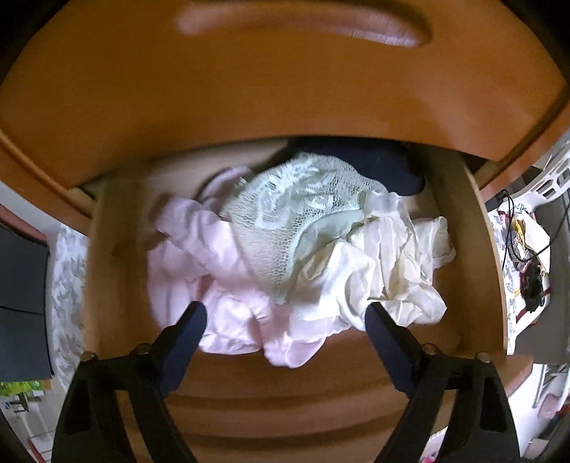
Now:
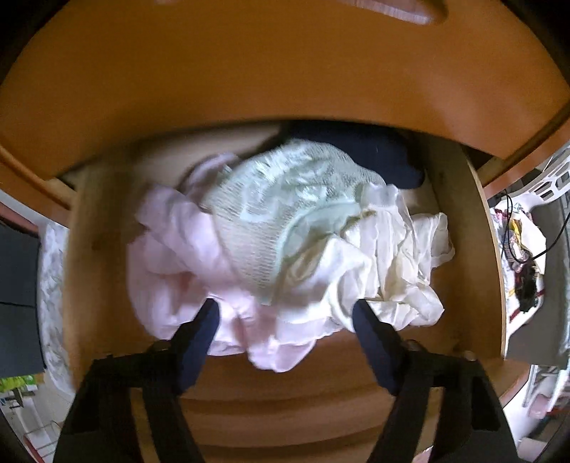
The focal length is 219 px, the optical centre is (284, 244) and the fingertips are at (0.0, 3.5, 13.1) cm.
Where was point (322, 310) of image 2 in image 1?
[331, 309]
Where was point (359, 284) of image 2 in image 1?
[364, 284]
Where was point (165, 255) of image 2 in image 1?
[185, 260]
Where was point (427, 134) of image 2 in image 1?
[425, 144]
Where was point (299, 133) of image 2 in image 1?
[306, 147]
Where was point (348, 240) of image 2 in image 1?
[353, 244]
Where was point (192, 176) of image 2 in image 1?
[208, 187]
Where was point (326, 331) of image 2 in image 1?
[335, 328]
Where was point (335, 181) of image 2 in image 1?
[340, 190]
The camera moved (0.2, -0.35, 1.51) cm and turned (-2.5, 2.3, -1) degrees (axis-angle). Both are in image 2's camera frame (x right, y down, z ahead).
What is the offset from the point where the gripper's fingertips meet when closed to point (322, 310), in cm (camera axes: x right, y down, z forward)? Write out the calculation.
In image 1: (331, 309)
Lens distortion: small
Corrected for the turn = (331, 309) rotated by (2.5, -2.3, 1) degrees = (320, 299)
Shift in y = 299 − 310 = -11 px
Pixels from centre = 299 − 244 = 55 px
Depth = (focal length × move down − pixels from centre × move ahead) / shift = (219 × (-0.35) − 55 × 1.51) / (-11) = (-76.65 − 83.05) / (-11) = -159.7 / (-11) = 14.5 cm
Right of the camera ≈ 2.7 cm
Down from the camera ≈ 4.6 cm
Offset = (right, down, depth) − fingertips = (2.7, 4.6, 14.5) − (0.0, 3.5, 13.1) = (2.7, 1.1, 1.4) cm
Would closing now pinch that exact spot? maybe
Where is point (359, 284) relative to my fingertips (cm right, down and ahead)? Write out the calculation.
In image 1: (364, 284)
Lens distortion: small
Corrected for the turn = (364, 284) rotated by (2.5, -2.3, 1) degrees = (353, 275)
Shift in y = 275 − 284 = -9 px, too small to triangulate
Depth ≈ 14.1 cm
Right of the camera ≈ 5.1 cm
Down from the camera ≈ 2.7 cm
Offset = (right, down, depth) − fingertips = (5.1, 2.7, 14.1) − (0.0, 3.5, 13.1) = (5.1, -0.8, 1.0) cm
Would closing now pinch that exact spot? no
